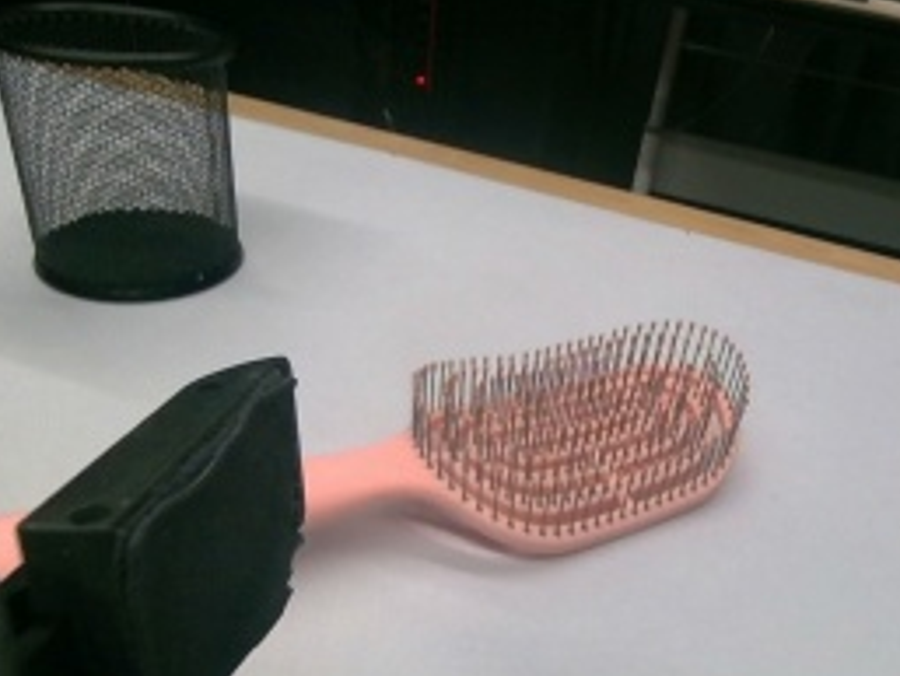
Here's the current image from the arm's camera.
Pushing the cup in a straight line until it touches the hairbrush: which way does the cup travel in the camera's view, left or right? Right
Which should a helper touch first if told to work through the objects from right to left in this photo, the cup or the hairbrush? The hairbrush
